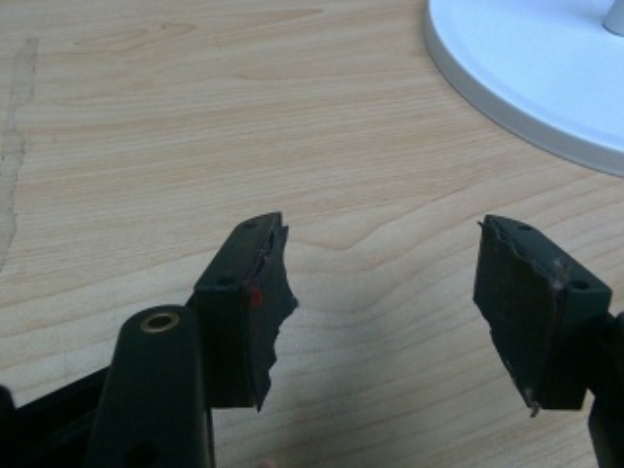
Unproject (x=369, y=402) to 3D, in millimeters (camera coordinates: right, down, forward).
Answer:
(17, 51, 126)

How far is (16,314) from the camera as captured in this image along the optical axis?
0.481ft

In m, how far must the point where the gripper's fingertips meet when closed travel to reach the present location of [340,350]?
0.039

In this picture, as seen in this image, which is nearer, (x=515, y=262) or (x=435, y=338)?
(x=515, y=262)

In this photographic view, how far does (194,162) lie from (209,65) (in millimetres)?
67

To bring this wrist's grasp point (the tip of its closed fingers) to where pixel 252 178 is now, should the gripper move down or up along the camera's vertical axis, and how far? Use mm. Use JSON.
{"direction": "up", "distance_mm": 30}

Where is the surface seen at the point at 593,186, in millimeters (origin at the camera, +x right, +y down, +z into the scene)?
(119, -20, 170)

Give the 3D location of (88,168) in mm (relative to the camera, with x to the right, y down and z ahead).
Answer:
(-92, -27, 182)

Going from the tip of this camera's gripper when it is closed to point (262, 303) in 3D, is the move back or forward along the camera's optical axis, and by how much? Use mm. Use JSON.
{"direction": "back", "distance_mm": 30}

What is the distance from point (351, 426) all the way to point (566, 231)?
0.111 meters

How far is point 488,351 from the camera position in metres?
0.133

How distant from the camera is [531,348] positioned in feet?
0.254

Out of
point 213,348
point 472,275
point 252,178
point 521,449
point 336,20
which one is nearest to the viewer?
point 213,348

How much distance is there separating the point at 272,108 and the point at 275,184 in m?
0.047

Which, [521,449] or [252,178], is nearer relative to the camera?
[521,449]

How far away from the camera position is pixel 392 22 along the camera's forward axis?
24.0 centimetres

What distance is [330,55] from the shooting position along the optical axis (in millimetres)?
223

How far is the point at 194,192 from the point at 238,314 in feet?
0.362

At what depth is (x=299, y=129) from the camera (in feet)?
0.631

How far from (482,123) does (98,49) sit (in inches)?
7.85

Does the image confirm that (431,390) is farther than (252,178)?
No

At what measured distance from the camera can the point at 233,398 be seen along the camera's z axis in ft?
0.258

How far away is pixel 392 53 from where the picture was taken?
8.81 inches

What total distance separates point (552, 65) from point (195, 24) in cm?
19.1

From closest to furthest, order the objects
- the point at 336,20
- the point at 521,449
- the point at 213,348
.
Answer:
the point at 213,348 < the point at 521,449 < the point at 336,20

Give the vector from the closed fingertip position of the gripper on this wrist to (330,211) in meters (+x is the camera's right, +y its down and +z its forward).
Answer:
(-0.011, -0.016, 0.054)

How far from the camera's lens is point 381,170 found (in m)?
0.178
